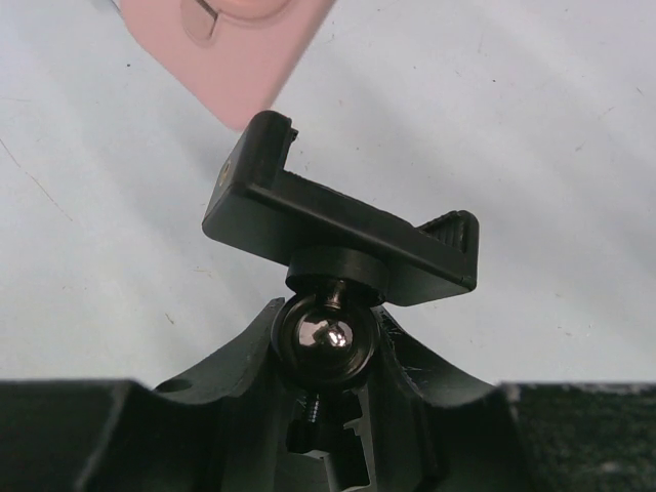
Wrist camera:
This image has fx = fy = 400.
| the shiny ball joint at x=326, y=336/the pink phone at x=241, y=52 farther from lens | pink phone |
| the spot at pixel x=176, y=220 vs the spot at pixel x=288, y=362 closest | spot at pixel x=288, y=362 |
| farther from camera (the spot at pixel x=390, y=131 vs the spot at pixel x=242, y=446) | spot at pixel x=390, y=131 |
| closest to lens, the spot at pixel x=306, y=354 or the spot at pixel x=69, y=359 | spot at pixel x=306, y=354 |
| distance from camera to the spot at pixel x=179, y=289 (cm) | 28.5 |
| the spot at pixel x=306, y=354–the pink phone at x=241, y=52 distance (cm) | 11.2 |
